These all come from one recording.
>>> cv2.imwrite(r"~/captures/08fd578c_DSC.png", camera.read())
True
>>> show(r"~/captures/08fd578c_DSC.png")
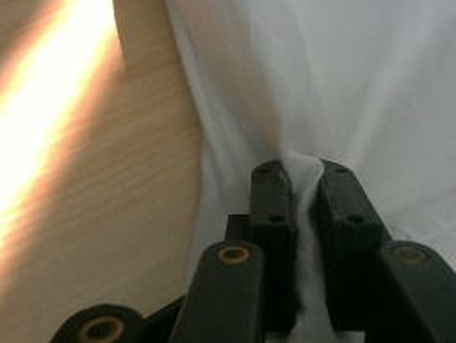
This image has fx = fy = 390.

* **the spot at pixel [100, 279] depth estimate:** 11.2 cm.
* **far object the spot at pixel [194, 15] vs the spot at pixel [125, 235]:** The spot at pixel [194, 15].
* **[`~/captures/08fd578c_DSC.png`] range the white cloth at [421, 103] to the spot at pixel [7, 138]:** 13.4 cm.
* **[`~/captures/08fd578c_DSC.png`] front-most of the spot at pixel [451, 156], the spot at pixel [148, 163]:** The spot at pixel [451, 156].
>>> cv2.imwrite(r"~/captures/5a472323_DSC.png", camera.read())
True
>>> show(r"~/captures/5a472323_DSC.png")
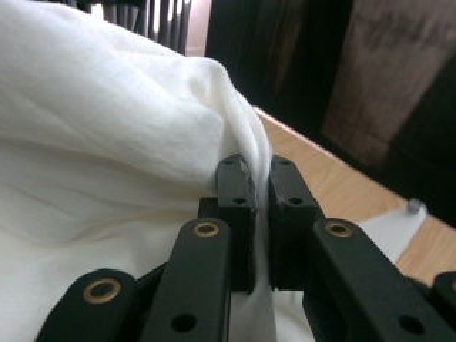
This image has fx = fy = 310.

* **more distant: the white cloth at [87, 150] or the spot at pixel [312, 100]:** The spot at pixel [312, 100].
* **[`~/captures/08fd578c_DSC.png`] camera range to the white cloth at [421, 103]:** 11.2 cm.
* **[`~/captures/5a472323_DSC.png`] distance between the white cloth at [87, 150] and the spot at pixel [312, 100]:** 142.4 cm.
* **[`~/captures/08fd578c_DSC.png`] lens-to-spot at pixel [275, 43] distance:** 12.0 cm.
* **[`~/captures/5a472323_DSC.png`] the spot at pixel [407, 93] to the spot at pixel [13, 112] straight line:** 129.1 cm.
